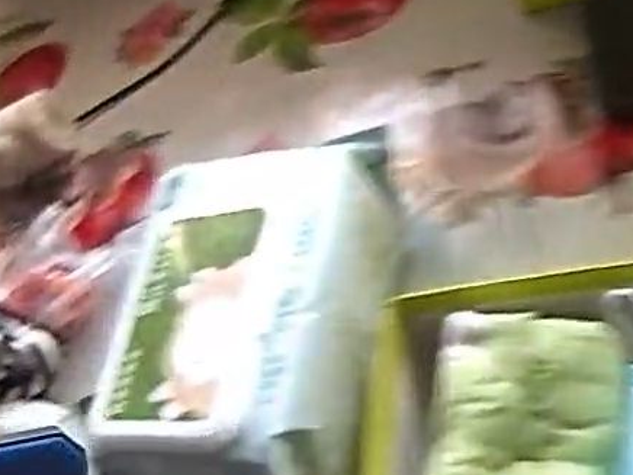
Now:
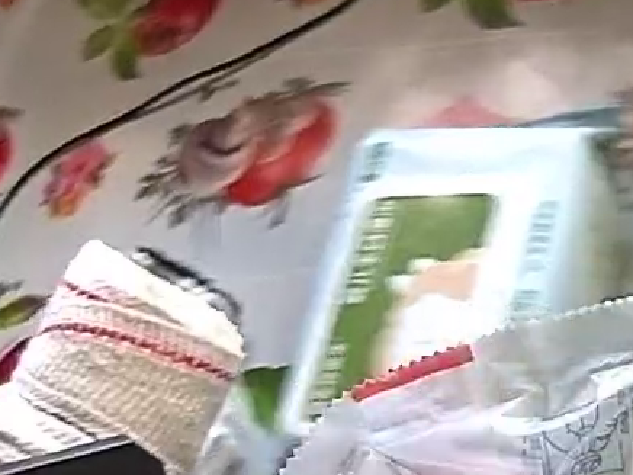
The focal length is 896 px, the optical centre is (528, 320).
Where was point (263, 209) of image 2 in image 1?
[96, 253]
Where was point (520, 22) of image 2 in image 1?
[321, 63]
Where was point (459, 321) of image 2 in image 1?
[233, 322]
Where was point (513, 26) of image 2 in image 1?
[315, 68]
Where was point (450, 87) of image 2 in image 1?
[258, 128]
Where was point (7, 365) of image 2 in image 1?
out of view
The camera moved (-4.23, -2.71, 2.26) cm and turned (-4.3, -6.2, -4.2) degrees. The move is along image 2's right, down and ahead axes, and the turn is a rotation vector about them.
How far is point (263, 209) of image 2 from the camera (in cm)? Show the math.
In image 1: (96, 253)
Lens distortion: too large to triangulate
Depth by eye ≈ 39.8 cm
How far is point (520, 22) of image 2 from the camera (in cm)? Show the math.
In image 1: (321, 63)
Lens distortion: too large to triangulate
Depth by eye ≈ 39.8 cm
